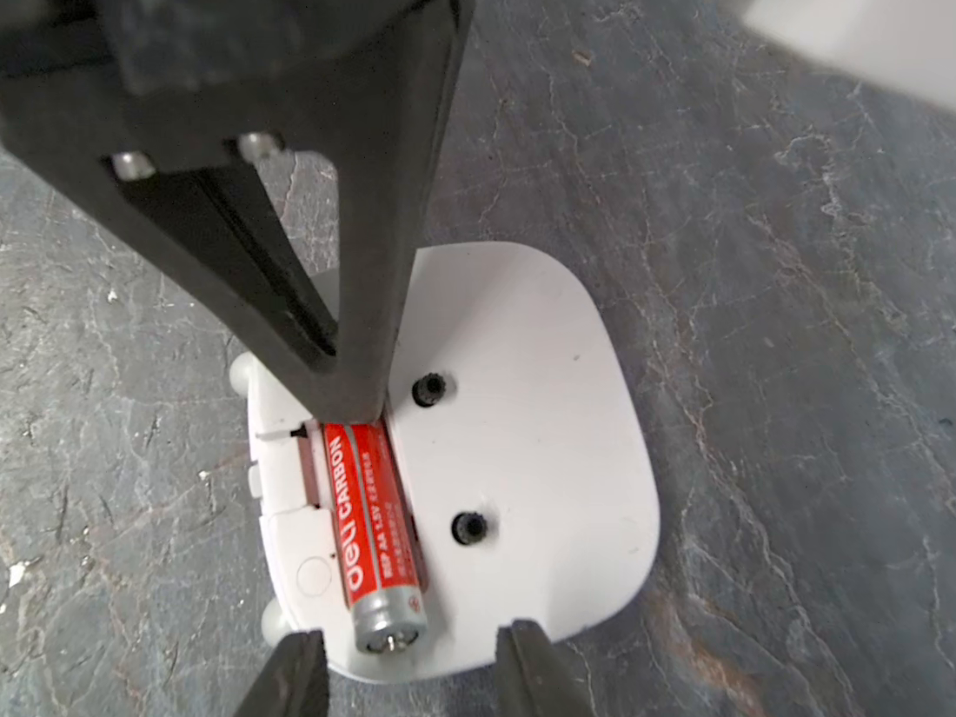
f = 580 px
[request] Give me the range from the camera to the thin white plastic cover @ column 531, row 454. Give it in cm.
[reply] 14.5 cm.
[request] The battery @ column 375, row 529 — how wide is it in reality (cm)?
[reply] My estimate is 1.7 cm.
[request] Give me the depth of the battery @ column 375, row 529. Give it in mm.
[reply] Somewhere near 127 mm.
